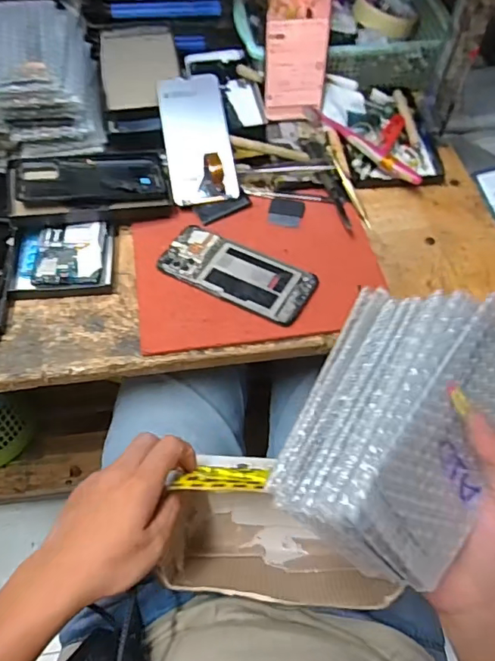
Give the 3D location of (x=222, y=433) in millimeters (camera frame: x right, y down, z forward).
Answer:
(-27, 113, 537)

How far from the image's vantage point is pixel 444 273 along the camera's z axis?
0.54m

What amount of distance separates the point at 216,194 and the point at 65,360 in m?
0.25

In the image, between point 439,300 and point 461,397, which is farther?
point 439,300

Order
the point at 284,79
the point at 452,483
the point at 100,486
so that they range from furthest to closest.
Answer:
the point at 284,79
the point at 100,486
the point at 452,483

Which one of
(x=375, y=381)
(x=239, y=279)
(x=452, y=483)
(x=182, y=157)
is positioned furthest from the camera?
(x=182, y=157)

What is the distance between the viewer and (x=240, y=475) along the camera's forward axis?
0.41 m

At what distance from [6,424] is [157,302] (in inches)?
20.79

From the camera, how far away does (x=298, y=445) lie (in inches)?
12.84

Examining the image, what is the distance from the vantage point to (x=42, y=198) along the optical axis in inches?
21.58

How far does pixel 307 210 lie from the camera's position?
58.5 centimetres

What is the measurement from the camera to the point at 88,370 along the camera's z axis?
18.42 inches

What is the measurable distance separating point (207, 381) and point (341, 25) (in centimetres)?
50.4

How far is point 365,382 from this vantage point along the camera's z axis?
33.1 cm

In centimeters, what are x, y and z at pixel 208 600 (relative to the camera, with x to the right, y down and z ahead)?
(-3.4, 23.5, 41.2)

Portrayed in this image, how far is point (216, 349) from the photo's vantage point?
0.48 metres

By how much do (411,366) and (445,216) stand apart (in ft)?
1.09

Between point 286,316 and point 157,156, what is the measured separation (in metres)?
0.26

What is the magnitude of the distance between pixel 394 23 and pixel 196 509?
669mm

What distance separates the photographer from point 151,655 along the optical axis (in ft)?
1.25

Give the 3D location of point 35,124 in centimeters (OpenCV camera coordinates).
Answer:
(-23.1, -22.1, 56.3)

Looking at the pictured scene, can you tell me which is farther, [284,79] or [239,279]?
[284,79]

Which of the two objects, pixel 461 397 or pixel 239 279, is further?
pixel 239 279
